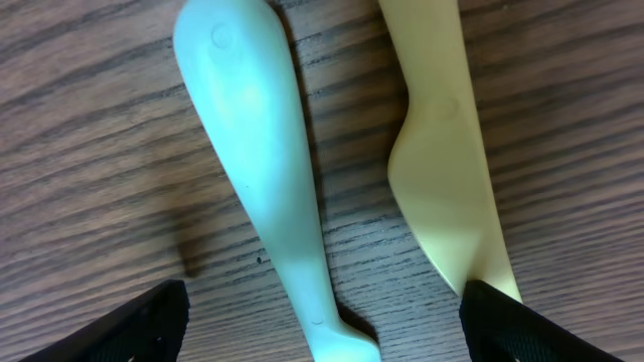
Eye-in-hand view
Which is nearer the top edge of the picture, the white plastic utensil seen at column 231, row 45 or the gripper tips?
The white plastic utensil seen at column 231, row 45
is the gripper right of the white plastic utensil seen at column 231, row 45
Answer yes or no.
Yes
